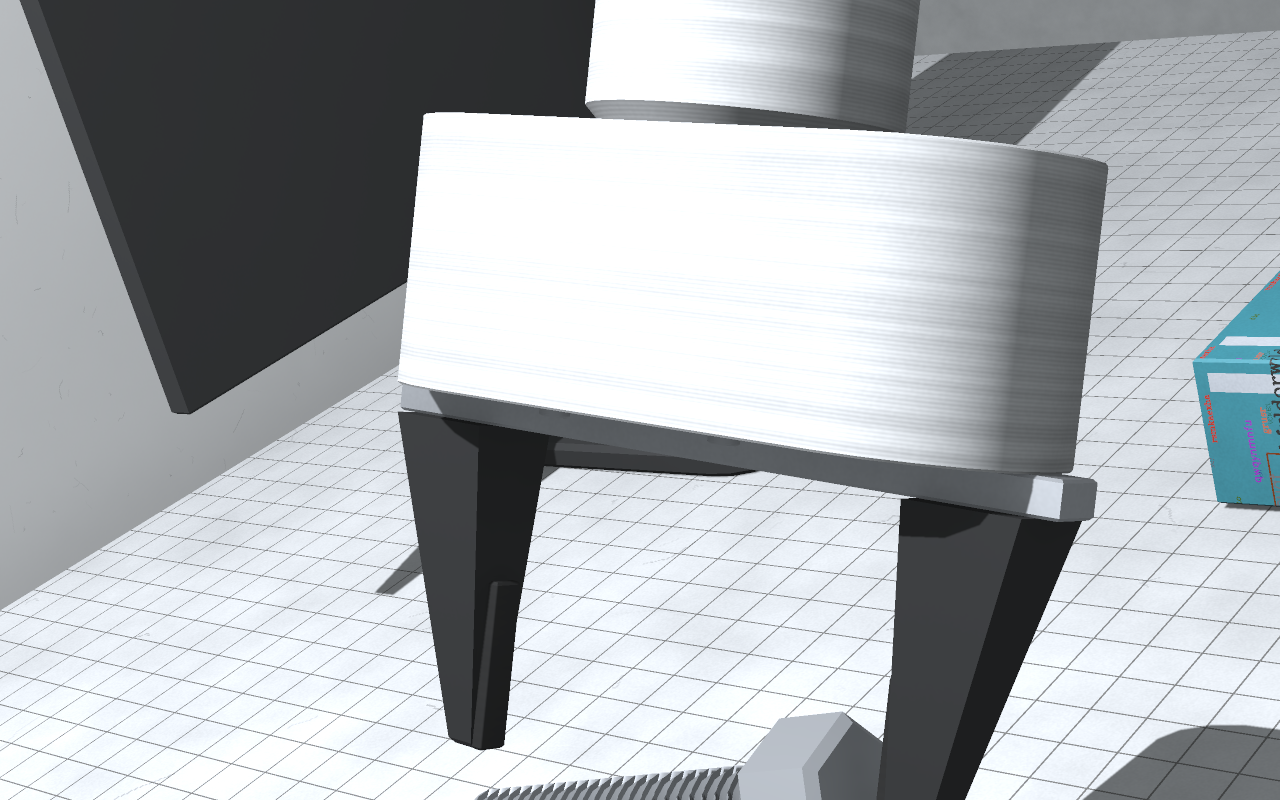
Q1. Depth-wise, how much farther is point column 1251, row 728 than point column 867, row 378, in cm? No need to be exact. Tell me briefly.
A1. By about 22 centimeters.

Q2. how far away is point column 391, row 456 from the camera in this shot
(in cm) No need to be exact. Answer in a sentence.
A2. I'd say 84 centimeters.

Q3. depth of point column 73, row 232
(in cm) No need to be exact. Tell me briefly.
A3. Depth: 81 centimeters.

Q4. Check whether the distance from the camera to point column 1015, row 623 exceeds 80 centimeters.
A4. no

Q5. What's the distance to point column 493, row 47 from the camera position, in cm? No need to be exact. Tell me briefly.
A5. Looks like 73 centimeters.

